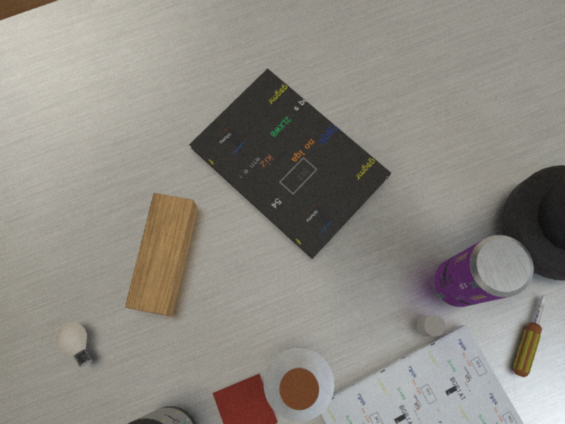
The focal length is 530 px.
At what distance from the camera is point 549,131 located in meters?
0.619

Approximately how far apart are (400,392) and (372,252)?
0.486ft

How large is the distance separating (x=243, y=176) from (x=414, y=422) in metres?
0.314

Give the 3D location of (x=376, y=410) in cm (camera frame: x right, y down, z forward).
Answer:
(9.4, 19.8, 53.3)

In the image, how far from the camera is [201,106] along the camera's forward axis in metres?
0.637

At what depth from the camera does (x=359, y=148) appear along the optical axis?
0.608 m

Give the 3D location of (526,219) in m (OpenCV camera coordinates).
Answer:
(0.256, 0.008, 0.559)

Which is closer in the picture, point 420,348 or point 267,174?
point 420,348

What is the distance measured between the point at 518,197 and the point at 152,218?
0.391 meters

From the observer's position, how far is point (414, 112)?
0.629 m

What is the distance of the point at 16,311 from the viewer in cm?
58.4

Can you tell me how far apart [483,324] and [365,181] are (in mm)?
199

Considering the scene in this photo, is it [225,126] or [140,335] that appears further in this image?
[225,126]

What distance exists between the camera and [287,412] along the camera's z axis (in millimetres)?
430

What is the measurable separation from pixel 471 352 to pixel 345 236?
17.7 cm

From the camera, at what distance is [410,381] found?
539mm

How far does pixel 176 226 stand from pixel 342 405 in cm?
25.1

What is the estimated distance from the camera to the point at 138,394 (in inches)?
22.06

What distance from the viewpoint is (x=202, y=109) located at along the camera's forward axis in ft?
2.089

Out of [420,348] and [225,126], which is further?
[225,126]

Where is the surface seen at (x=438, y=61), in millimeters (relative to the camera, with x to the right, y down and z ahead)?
(188, -182, 644)
